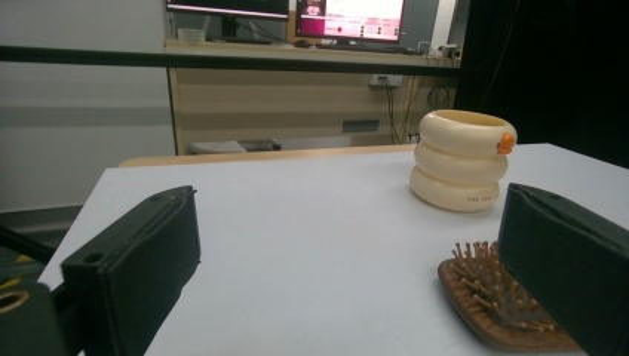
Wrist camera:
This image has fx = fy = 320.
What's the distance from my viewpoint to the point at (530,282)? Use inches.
approximately 3.1 inches
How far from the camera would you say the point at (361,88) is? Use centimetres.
approximately 159.9 centimetres
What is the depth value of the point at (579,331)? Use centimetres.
approximately 6.7 centimetres
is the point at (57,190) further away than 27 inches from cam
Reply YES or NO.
YES
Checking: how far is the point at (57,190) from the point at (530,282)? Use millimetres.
approximately 1659 millimetres
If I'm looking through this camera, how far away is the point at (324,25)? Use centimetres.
approximately 174.1 centimetres
